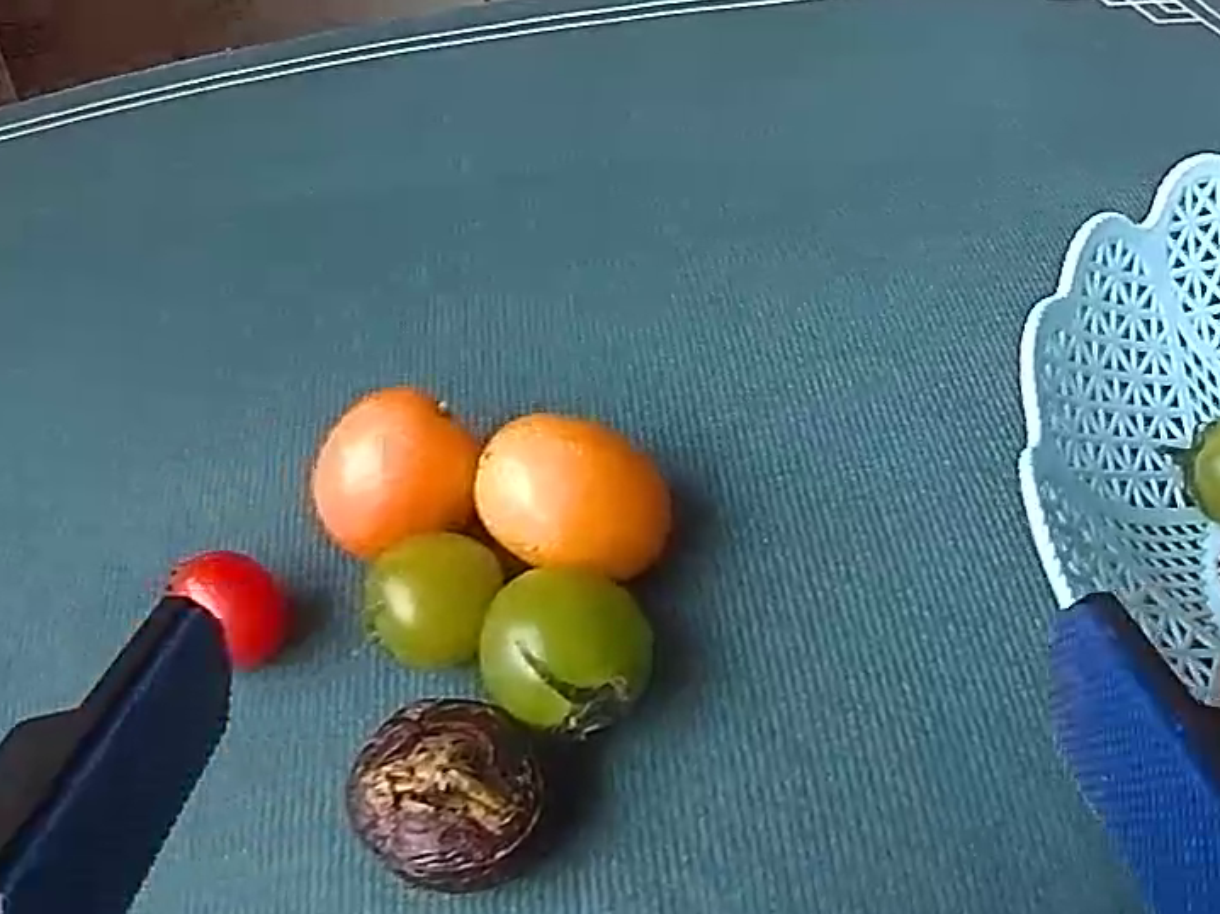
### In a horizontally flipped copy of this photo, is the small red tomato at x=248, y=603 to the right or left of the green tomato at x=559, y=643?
right

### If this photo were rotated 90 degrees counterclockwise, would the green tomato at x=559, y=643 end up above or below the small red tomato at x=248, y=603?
above

